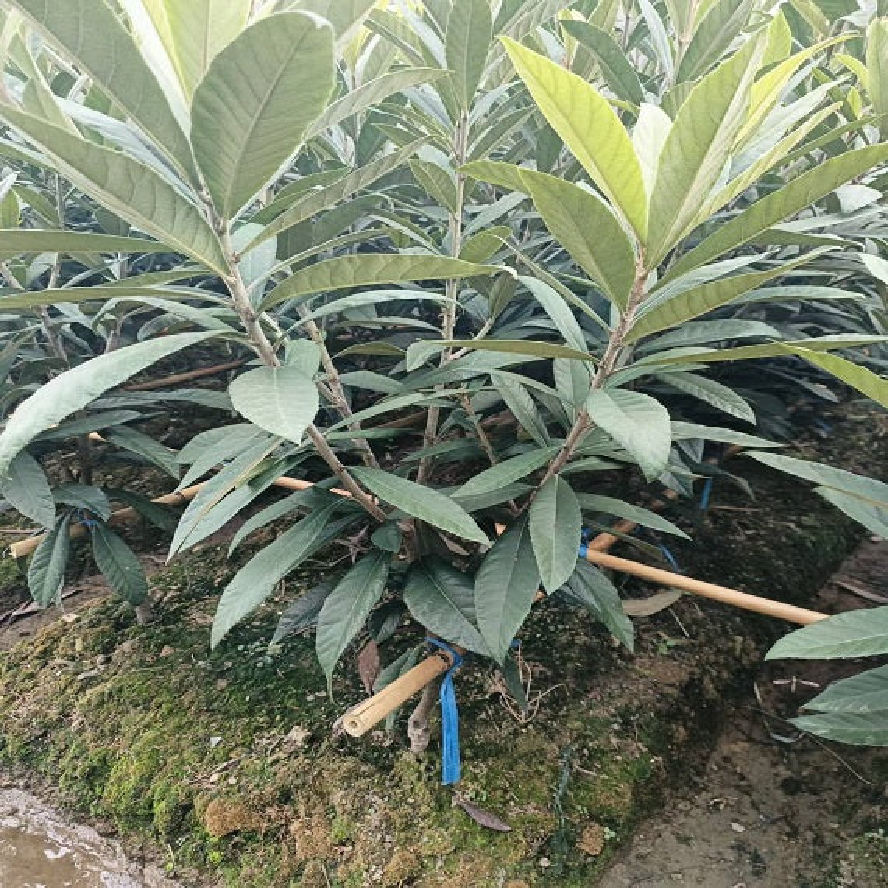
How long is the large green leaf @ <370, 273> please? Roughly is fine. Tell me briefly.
Maybe 18 centimeters.

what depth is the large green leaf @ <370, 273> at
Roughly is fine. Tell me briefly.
Close to 76 centimeters.

